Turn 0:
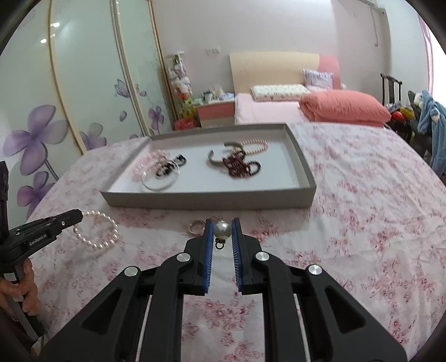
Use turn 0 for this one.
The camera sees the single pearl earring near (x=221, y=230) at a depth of 11.9 centimetres.
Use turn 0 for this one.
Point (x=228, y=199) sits 20.3 centimetres from the camera.
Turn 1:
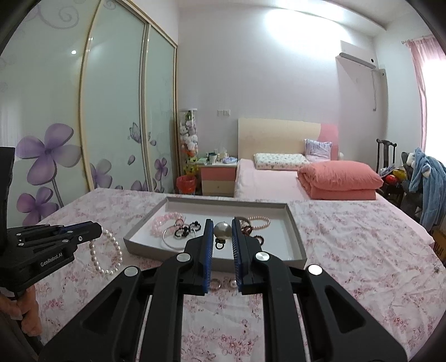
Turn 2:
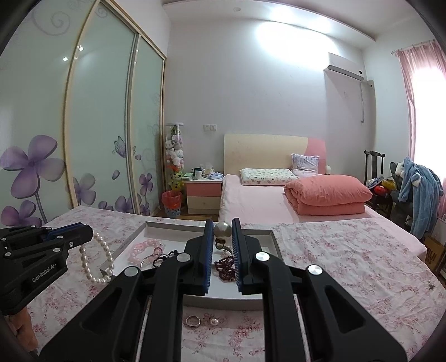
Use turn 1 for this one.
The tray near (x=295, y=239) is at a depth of 30.4 centimetres.
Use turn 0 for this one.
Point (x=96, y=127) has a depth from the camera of 96.4 centimetres.
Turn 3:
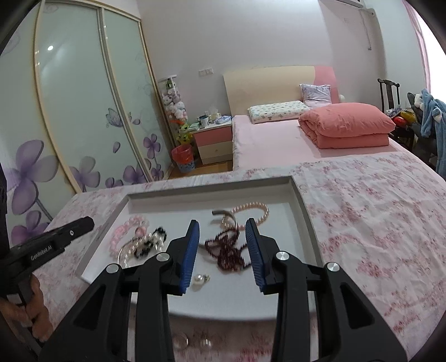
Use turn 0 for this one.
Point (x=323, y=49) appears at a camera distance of 147.5 centimetres.
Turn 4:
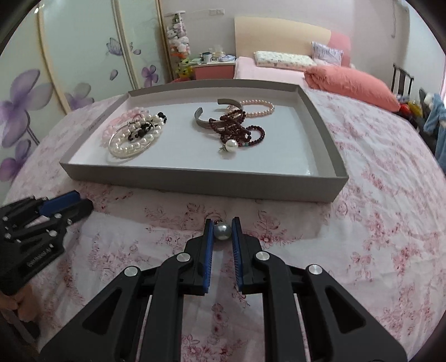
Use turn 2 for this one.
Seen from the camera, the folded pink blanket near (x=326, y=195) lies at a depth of 110.2 centimetres.
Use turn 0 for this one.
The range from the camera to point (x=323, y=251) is 14.9 centimetres.
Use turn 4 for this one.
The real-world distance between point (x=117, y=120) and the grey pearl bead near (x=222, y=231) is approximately 26.3 centimetres.
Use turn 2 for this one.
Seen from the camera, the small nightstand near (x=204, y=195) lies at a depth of 212.0 centimetres.
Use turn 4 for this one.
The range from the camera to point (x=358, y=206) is 12.8 centimetres.
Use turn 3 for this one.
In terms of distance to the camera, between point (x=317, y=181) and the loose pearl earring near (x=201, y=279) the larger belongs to point (x=317, y=181).
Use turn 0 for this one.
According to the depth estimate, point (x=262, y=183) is 24.7 centimetres from the camera.
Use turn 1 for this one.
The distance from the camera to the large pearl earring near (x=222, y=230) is 11.8 centimetres.
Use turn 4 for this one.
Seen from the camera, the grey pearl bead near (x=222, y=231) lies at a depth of 11.7 centimetres.
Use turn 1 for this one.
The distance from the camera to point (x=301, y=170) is 151.7 centimetres.
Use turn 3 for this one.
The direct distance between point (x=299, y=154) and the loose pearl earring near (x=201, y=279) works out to 100.7 centimetres.
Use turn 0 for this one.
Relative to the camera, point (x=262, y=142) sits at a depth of 33.6 centimetres.
